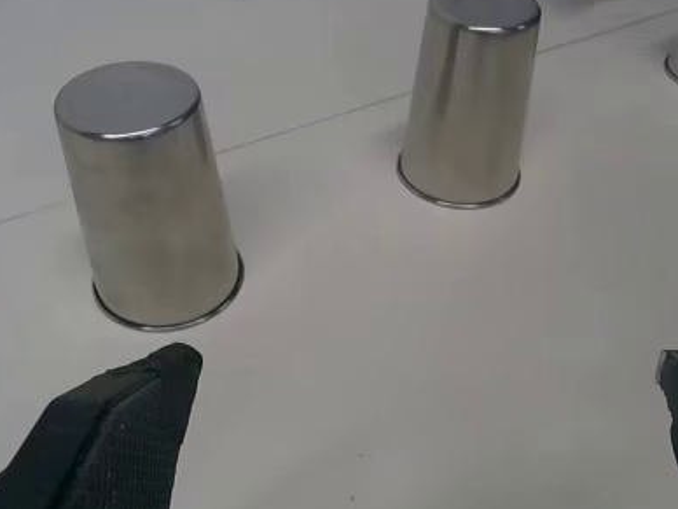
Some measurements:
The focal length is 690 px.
Query: Tell me how far into the scene the spot at (110, 383) sits, measured from the camera. Measure in centimetres.
Result: Approx. 8.3 centimeters.
Query: Could you estimate how far the spot at (317, 135) is from the camera? Measure in centimetres.
Result: Approx. 33.8 centimeters.
Query: please estimate depth for the spot at (378, 105)
Measure in centimetres.
Result: Approx. 35.7 centimeters.
Query: In this picture, how far from the camera is the spot at (166, 165)? Measure in centimetres.
Result: Approx. 21.1 centimeters.
